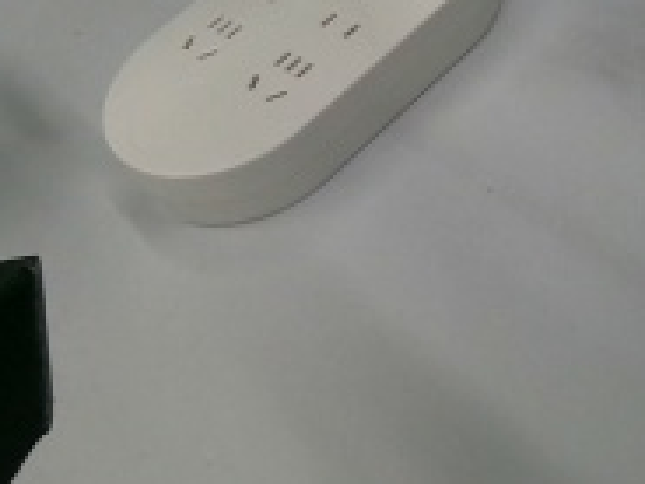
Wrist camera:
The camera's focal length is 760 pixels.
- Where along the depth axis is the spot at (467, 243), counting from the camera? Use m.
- It's roughly 0.249 m from the lens.
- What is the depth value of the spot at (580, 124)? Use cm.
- Roughly 26.2 cm from the viewpoint.
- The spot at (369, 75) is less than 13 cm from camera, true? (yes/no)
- No.
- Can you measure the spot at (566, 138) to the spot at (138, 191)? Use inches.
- My estimate is 6.6 in.
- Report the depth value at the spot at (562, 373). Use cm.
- Its depth is about 21.4 cm.
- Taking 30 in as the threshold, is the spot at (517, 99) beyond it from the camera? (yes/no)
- No.
